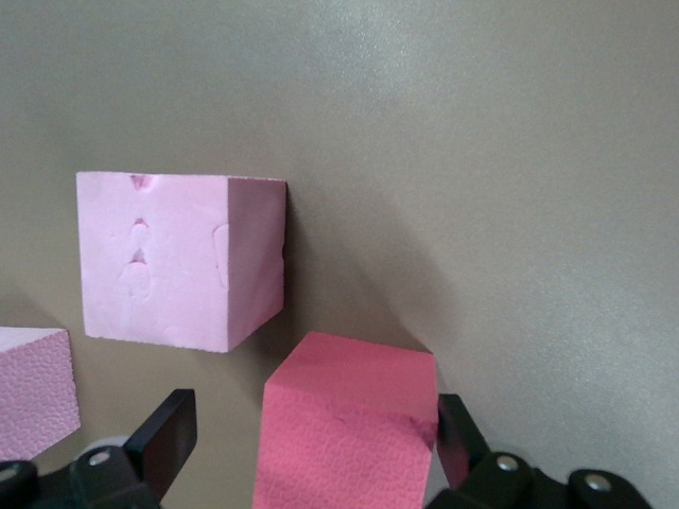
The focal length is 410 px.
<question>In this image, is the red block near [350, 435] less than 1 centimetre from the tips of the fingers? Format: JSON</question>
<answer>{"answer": false}</answer>
